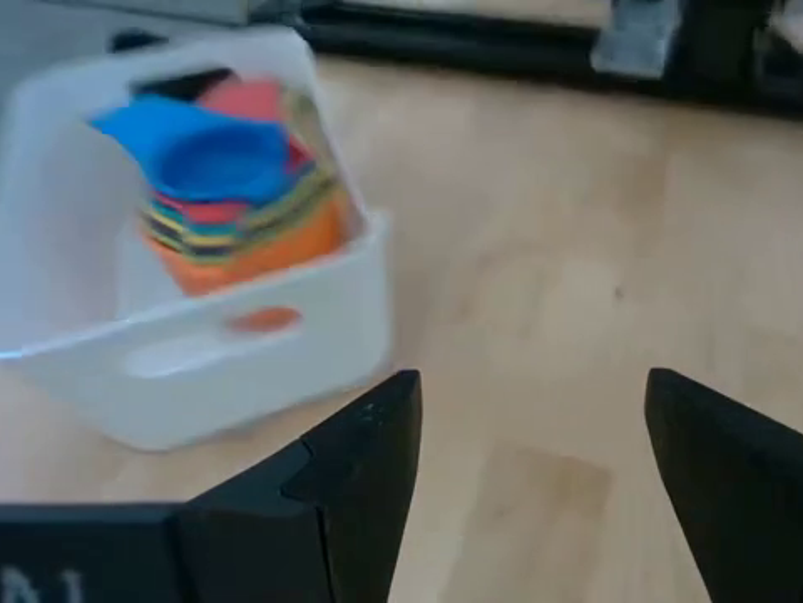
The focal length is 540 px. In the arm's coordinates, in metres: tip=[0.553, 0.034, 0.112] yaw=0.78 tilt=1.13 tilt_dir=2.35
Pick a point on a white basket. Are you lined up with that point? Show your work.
White basket: pixel (47, 270)
Where the gripper would land if lowered straight down: (512, 581)
Gap right in the image ≈ -0.196 m
Gap up in the image ≈ 0.109 m
Image right, in the arm's axes = (cos(yaw), sin(yaw)) = (cos(0.78), sin(0.78)) = (0.711, 0.703)
Image up, in the arm's axes = (-sin(yaw), cos(yaw)) = (-0.703, 0.711)
Move = gap right × image right + gap up × image up = -0.196 × (0.711, 0.703) + 0.109 × (-0.703, 0.711) = (-0.216, -0.060) m
Goal = tip + move = (0.553, 0.034) + (-0.216, -0.060) = (0.337, -0.026) m
Distance to move = √((-0.216)² + (-0.060)²) = 0.224 m
Lined up (within 0.02 m)? 0.224 ≥ 0.02, so no
